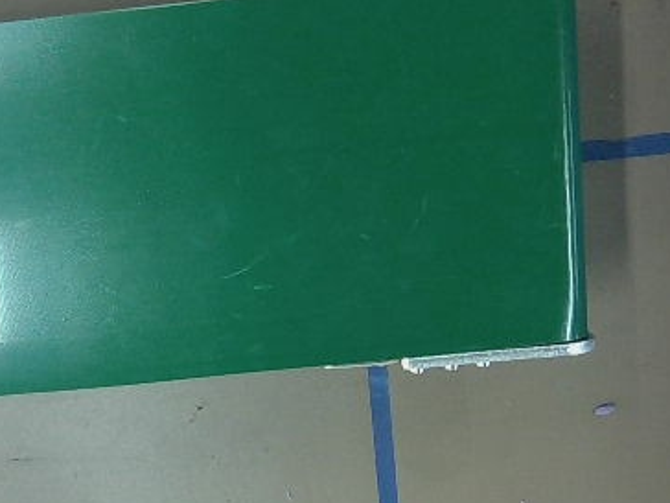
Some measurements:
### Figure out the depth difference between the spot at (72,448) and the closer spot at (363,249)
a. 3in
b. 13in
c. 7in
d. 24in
a

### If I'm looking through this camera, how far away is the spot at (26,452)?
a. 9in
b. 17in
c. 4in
b

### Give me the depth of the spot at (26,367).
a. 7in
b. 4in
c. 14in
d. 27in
c

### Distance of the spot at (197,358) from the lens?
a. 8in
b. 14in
b

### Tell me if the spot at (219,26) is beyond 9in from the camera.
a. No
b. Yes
b

